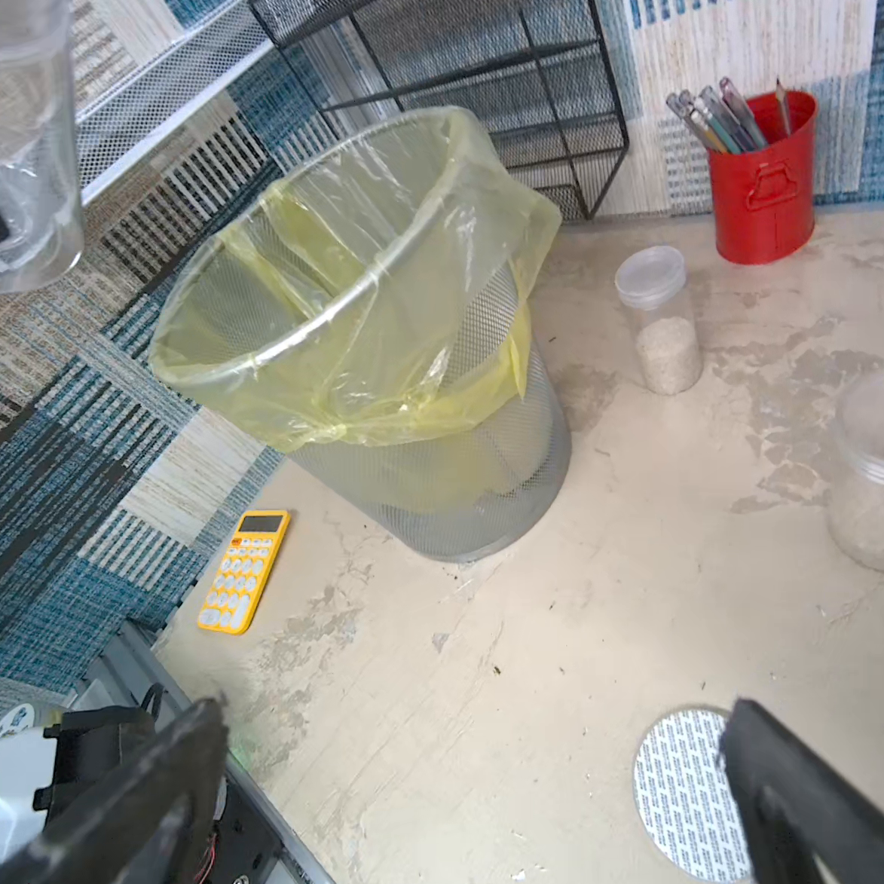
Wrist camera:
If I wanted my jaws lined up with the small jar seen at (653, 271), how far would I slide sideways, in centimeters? 14.1 centimeters to the right
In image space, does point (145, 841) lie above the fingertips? no
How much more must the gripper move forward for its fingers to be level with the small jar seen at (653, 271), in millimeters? 372 millimeters
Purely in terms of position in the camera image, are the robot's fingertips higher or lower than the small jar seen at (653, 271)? lower
